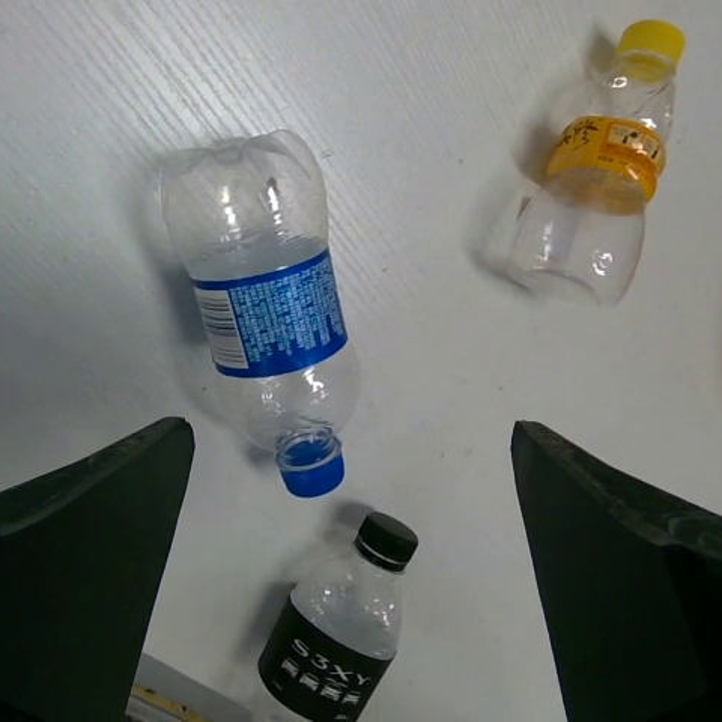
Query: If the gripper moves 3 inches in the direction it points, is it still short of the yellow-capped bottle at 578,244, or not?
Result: Yes
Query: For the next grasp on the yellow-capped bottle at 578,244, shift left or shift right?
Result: Right
